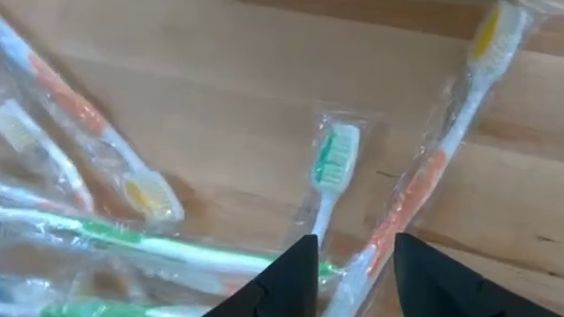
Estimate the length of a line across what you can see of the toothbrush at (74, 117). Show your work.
Real span: about 1.9 cm
Edges: (64, 128), (89, 103)
Span in pixels = sqrt((89 - 64)^2 + (128 - 103)^2) = 35 px
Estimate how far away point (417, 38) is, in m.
0.157
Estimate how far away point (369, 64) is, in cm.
16.0
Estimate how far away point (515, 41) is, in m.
0.148
